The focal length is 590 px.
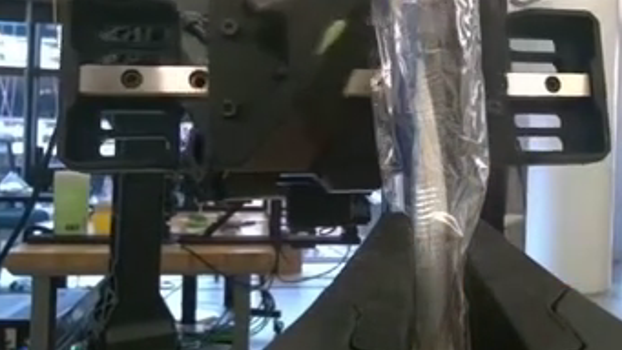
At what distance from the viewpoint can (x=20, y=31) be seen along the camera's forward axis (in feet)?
14.86

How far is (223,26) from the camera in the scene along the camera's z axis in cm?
17.3

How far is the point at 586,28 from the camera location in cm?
20.6

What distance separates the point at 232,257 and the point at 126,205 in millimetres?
1386

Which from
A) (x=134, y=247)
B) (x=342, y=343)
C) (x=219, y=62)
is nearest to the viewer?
(x=342, y=343)

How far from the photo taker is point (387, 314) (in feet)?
0.22

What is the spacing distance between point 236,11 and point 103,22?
50 millimetres

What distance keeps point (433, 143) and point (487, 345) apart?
3.4cm

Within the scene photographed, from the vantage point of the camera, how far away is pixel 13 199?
13.085 ft

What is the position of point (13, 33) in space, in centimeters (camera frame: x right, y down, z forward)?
(-215.6, -104.2, 452.6)

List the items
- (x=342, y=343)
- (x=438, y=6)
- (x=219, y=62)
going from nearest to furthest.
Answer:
(x=342, y=343), (x=438, y=6), (x=219, y=62)

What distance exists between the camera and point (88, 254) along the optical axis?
5.939 feet

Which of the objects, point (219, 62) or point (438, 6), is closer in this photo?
point (438, 6)

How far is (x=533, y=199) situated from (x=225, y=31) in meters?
4.35

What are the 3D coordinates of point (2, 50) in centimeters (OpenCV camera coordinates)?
(-222.4, -91.7, 451.8)

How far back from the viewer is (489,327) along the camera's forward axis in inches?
2.78

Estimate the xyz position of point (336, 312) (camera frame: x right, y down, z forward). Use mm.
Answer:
(3, 16, 68)

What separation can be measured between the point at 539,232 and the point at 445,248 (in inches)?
174.26

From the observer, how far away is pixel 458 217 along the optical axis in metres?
0.09

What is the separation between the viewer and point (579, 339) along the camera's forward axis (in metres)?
0.06

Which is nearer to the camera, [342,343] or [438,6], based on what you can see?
[342,343]

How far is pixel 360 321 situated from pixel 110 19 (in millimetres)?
160
